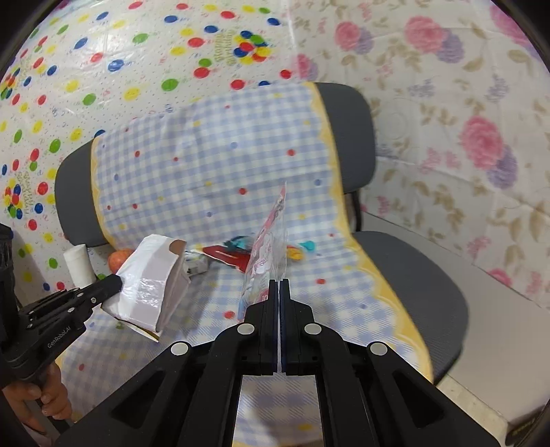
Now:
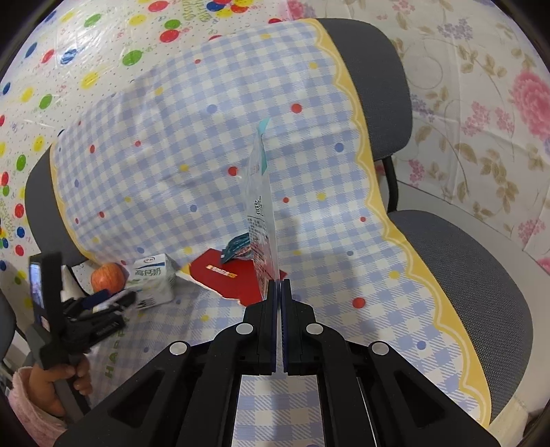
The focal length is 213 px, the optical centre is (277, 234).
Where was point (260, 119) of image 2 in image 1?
[265, 157]
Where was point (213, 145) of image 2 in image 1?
[231, 171]
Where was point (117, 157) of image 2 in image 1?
[159, 165]
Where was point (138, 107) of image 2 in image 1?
[180, 131]
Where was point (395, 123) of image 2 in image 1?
[361, 167]
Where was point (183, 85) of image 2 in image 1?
[216, 123]
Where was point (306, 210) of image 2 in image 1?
[290, 226]
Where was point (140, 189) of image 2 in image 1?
[172, 192]
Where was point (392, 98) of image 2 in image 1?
[360, 148]
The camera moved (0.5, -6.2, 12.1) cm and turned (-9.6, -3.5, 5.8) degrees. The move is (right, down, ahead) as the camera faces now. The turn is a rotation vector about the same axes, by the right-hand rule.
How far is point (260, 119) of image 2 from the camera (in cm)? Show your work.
In image 1: (265, 157)
Lens distortion: too large to triangulate
Estimated depth ≈ 26.3 cm
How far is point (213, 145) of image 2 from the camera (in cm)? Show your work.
In image 1: (231, 171)
Lens distortion: too large to triangulate
Estimated depth ≈ 27.2 cm
